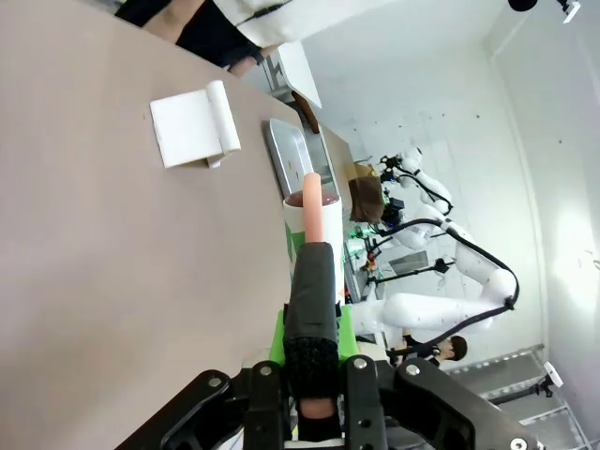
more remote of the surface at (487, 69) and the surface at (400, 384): the surface at (487, 69)
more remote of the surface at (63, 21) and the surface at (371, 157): the surface at (371, 157)
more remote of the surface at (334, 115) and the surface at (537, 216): the surface at (334, 115)
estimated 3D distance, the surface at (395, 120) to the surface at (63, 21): 13.8 ft
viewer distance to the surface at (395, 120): 13.2 ft
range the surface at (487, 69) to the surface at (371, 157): 6.3 ft
